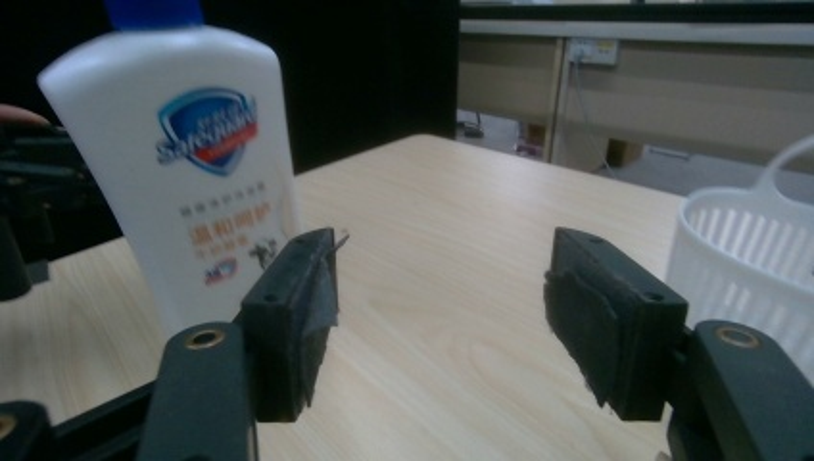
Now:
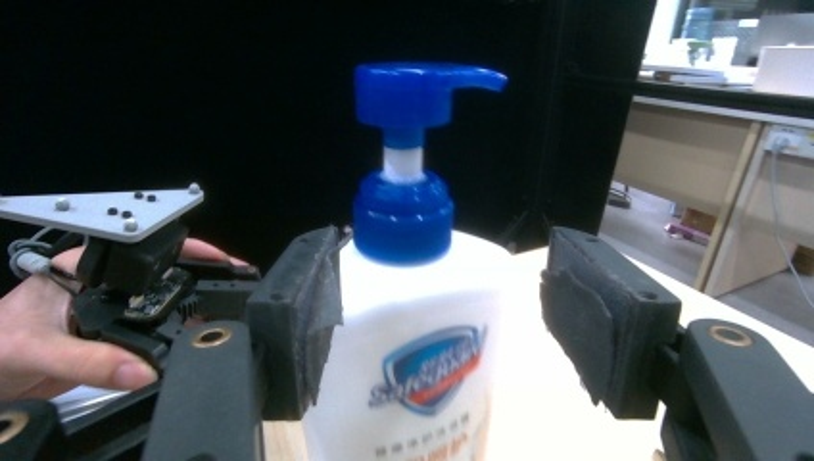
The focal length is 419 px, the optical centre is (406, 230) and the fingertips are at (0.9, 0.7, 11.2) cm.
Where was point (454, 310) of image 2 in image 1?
[213, 71]
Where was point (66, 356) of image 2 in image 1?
out of view
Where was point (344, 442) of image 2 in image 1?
[147, 200]
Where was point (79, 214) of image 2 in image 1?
out of view
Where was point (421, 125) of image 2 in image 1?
out of view
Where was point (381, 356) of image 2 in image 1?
[154, 108]
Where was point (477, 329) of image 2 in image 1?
[243, 97]
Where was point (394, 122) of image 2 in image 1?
out of view
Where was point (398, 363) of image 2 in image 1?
[173, 118]
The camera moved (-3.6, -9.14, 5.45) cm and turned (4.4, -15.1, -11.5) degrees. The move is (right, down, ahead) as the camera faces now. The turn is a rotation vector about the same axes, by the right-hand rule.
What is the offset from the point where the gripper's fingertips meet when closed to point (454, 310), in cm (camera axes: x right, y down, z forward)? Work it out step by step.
Match in image 1: (213, 71)
Lens distortion: small
With the camera's turn undone = (213, 71) rotated by (-4.4, 15.1, 11.5) degrees = (366, 95)
Shift in y = 95 - 310 = -215 px
Pixels from centre = 95 - 230 = -135 px
Depth = (focal length * move down - pixels from centre * move ahead) / shift = (419 * (-9.14) - (-135) * 5.45) / (-215) = (-3829.66 - (-735.75)) / (-215) = -3093.91 / (-215) = 14.4 cm
Right of the camera = (x - centre x) * depth / focal length = (454 - 406) * 14.4 / 419 = 1.6 cm
Down from the camera = (y - centre y) * depth / focal length = (310 - 230) * 14.4 / 419 = 2.7 cm
From the fingertips = (right, down, depth) - fingertips = (1.6, 2.7, 14.4) - (0.9, 0.7, 11.2) = (0.7, 2.0, 3.2) cm
Would the fingertips close on that exact spot? no
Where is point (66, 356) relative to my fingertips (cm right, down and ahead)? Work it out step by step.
Match in image 1: out of view, so can't triangulate
Depth: about 20.4 cm
Right of the camera: about -16.8 cm
Down from the camera: about 6.2 cm
From the fingertips = (right, down, depth) - fingertips = (-16.8, 6.2, 20.4) - (0.9, 0.7, 11.2) = (-17.7, 5.5, 9.2) cm
Would the fingertips close on that exact spot? no
